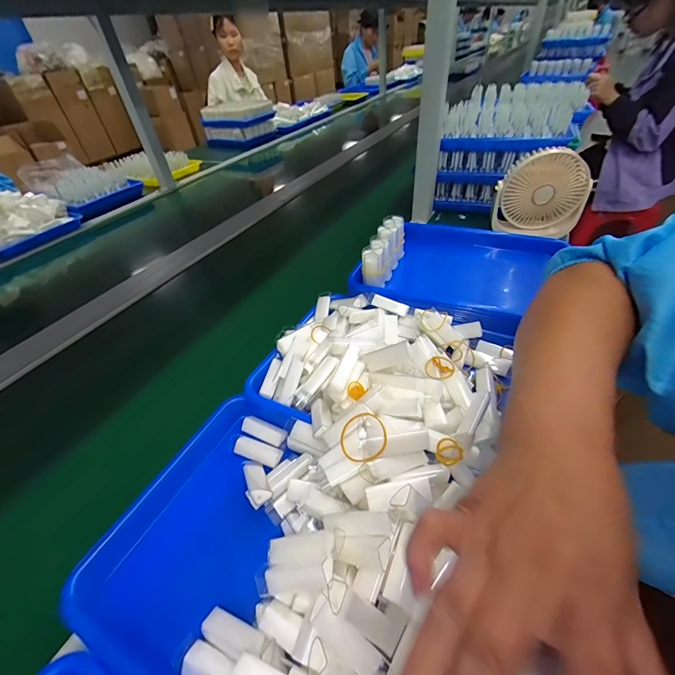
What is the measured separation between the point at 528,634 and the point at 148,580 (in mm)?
331

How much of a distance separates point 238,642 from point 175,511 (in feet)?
0.53

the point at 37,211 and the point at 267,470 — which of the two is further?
the point at 37,211

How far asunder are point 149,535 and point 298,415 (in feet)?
0.62

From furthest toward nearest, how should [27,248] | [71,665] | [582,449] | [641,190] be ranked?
[641,190] > [27,248] > [71,665] > [582,449]

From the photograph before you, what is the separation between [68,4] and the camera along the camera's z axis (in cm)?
81.4

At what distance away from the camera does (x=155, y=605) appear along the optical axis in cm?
29.7

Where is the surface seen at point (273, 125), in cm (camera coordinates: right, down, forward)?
(-29.9, -99.0, 154.3)

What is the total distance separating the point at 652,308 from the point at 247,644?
37.1 centimetres

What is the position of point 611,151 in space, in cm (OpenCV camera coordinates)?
(110.5, -75.1, 133.6)

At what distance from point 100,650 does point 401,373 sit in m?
0.35

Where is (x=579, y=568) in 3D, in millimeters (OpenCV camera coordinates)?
(100, 96, 137)

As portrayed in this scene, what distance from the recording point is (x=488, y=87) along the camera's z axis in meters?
0.93

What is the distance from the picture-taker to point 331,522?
0.913 ft

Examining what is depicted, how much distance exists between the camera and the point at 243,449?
38.6 centimetres

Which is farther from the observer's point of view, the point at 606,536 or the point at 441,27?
the point at 441,27

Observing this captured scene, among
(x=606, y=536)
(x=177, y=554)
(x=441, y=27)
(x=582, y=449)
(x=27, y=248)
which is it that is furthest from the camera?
(x=27, y=248)

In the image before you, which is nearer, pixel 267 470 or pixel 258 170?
pixel 267 470

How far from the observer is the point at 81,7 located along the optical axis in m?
0.83

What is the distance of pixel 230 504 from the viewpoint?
39.7 cm

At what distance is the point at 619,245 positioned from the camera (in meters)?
0.25

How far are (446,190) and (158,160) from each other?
36.55 inches

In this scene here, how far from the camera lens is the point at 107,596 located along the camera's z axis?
28.5cm
